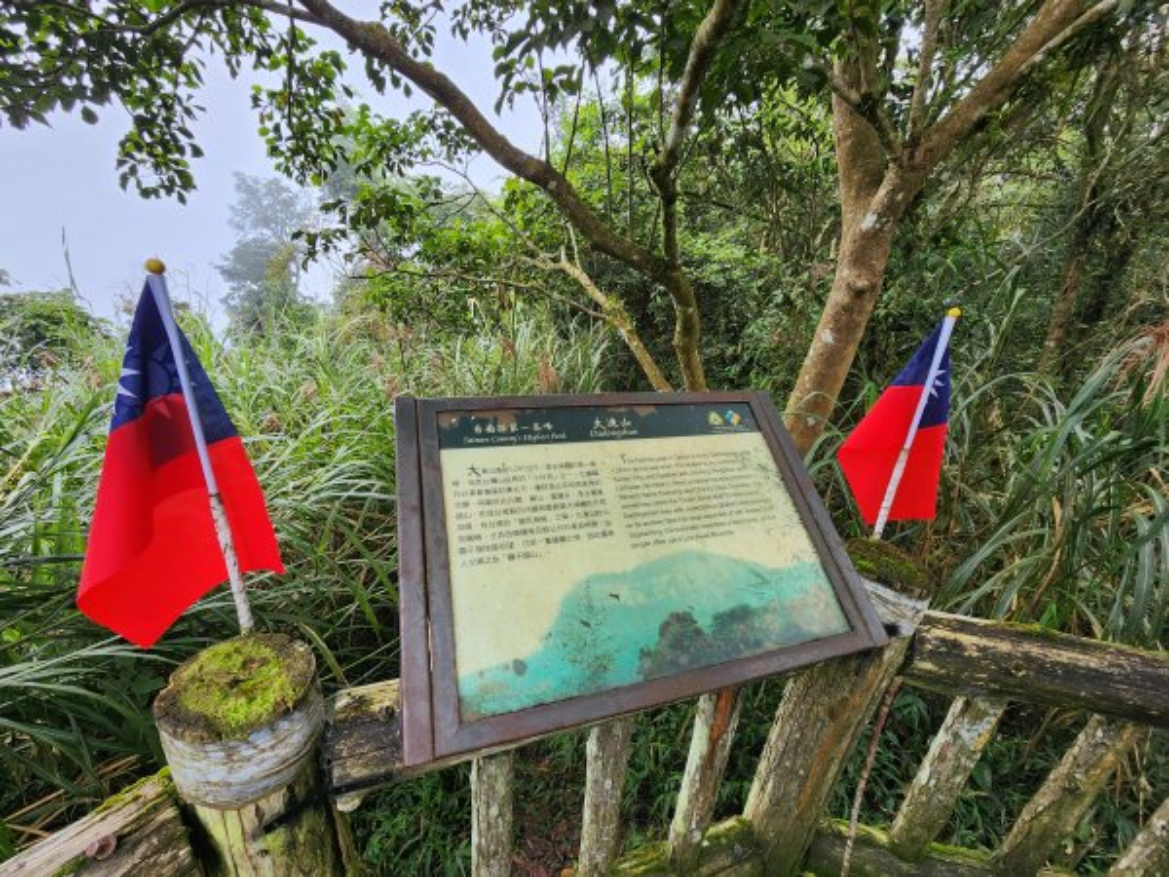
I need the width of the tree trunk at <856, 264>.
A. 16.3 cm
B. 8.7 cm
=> A. 16.3 cm
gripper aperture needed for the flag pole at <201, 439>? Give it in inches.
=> 0.4 in
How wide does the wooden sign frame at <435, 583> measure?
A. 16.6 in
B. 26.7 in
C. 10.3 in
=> B. 26.7 in
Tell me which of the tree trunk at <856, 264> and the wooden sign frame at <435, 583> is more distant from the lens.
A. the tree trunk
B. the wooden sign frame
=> A. the tree trunk
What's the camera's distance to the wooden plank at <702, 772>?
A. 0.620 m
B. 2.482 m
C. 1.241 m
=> C. 1.241 m
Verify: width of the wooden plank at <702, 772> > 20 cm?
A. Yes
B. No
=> B. No
